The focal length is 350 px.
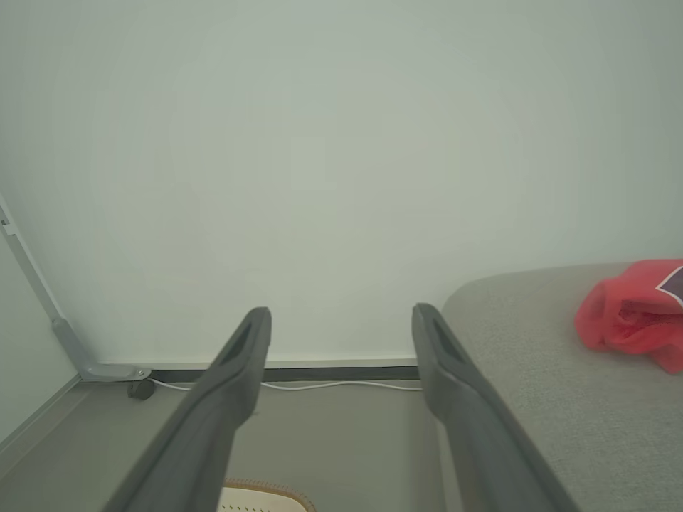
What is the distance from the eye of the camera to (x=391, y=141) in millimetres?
643

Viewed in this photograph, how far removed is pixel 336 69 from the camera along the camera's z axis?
0.610 m

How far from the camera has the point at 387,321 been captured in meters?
0.800

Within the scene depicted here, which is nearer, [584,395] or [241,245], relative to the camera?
[584,395]

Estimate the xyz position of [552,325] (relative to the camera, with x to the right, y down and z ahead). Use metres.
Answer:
(0.239, 0.079, 0.393)

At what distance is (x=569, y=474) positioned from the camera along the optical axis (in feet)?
0.787

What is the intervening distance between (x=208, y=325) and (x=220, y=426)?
0.872m

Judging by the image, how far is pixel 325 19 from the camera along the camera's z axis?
0.583 meters

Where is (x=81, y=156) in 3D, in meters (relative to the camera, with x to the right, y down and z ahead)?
(-0.545, -0.210, 0.725)

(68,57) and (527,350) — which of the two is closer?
(527,350)

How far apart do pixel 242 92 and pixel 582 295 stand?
0.622 m

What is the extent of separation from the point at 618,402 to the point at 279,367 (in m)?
0.733

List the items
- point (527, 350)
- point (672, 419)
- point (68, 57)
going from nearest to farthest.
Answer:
point (672, 419)
point (527, 350)
point (68, 57)

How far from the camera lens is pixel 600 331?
1.070 ft

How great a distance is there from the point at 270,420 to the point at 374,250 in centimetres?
46.1

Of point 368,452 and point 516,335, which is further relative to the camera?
point 368,452

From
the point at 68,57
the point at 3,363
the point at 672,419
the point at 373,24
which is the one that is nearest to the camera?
the point at 672,419

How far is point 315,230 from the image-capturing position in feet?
2.395

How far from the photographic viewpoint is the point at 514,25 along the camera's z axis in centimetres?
54.9

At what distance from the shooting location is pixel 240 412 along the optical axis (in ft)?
0.262

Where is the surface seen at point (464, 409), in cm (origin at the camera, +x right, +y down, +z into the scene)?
(2.5, 3.2, 7.0)

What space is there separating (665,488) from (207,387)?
304 millimetres

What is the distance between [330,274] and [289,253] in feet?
0.327
